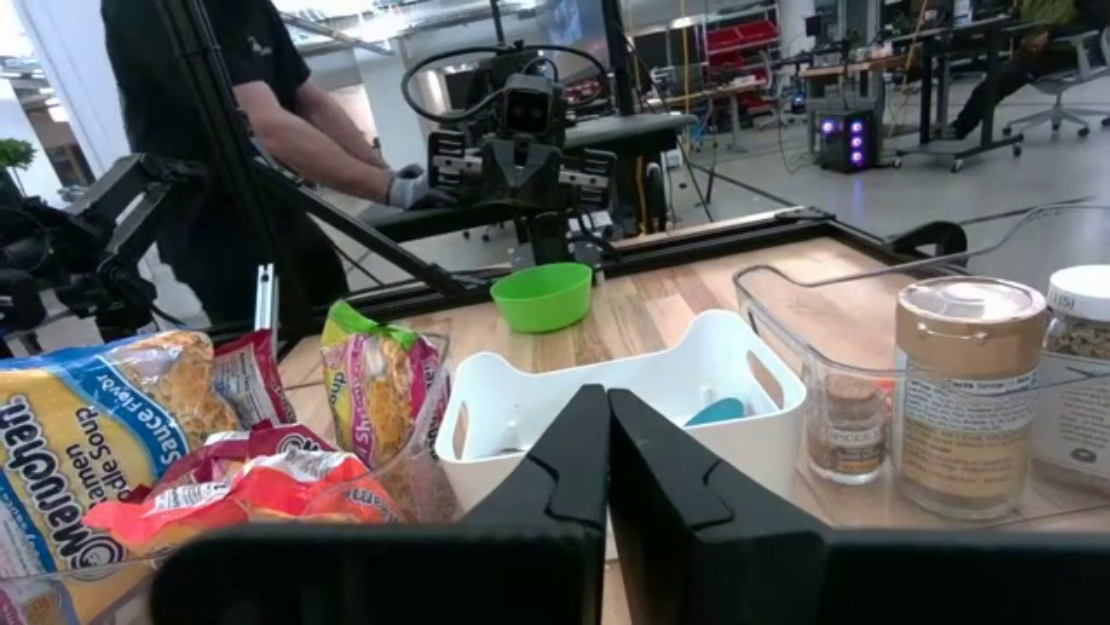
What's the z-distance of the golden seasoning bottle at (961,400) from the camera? around 26.3 cm
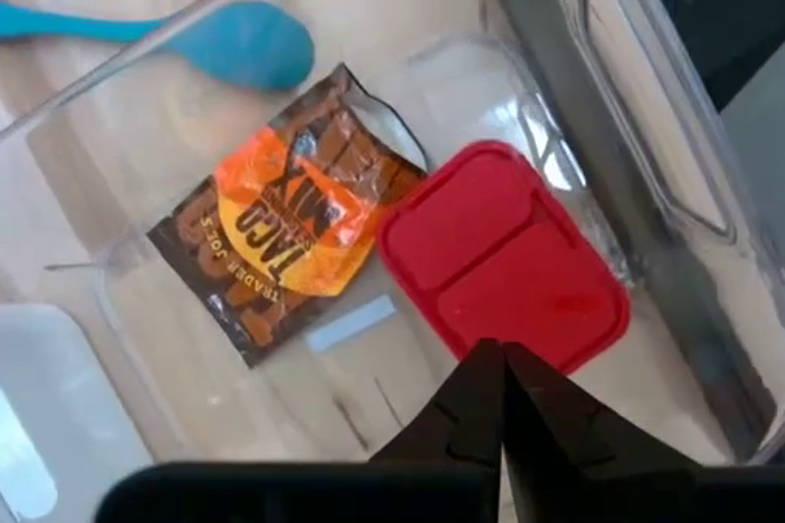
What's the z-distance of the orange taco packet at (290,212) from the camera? around 21.3 cm
